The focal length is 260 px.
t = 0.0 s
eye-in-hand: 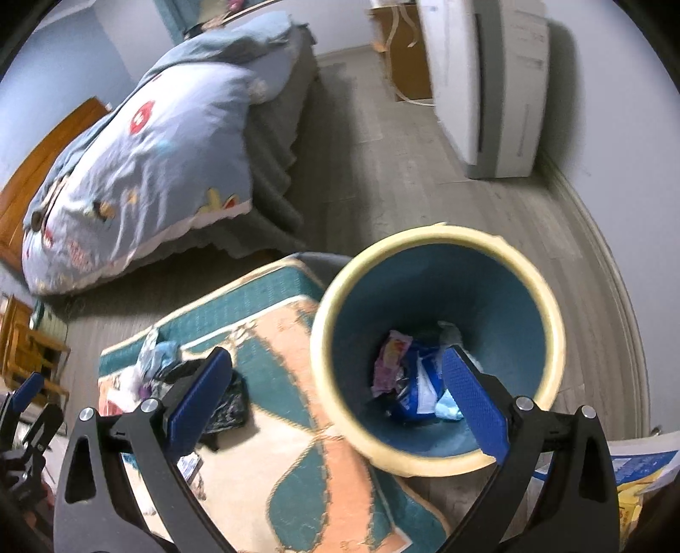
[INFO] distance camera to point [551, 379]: 7 in
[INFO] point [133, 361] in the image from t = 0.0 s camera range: 14 in
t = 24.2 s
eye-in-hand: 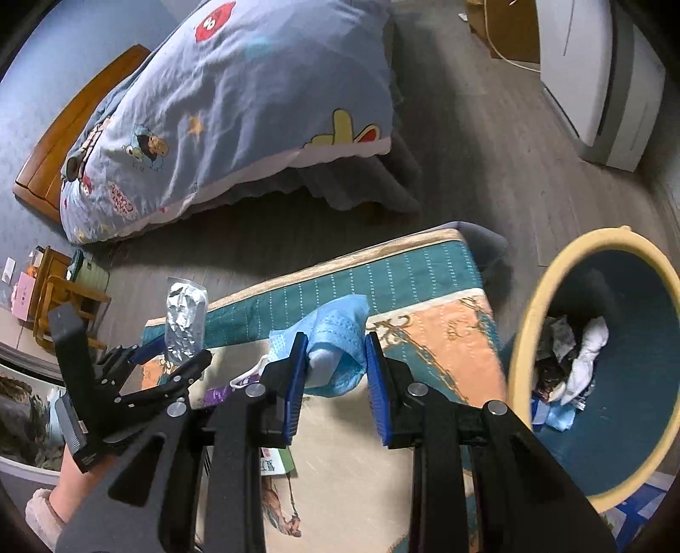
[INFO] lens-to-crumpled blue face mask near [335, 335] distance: 5 in
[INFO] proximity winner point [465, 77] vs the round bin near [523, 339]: the round bin near [523, 339]
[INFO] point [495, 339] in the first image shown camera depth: 13 in
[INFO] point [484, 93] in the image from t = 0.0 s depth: 16 in
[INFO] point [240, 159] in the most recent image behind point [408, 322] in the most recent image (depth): 3 in
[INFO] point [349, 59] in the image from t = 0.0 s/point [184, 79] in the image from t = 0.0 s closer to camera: point [184, 79] in the image from t = 0.0 s
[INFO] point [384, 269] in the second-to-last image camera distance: 12 in
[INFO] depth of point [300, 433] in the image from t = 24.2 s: 9 in
